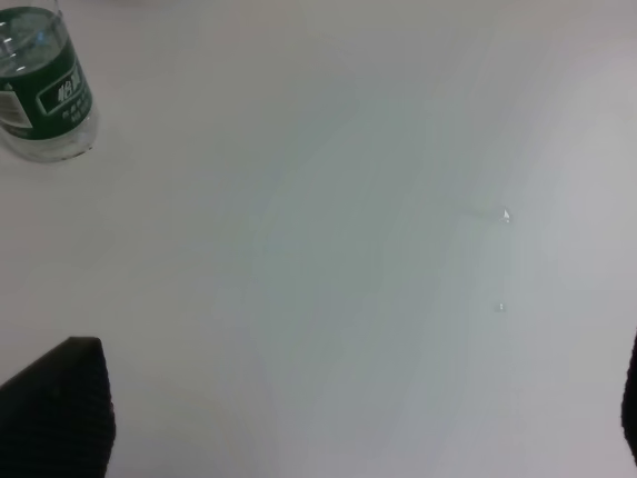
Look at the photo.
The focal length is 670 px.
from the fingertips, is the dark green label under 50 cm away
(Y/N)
Y
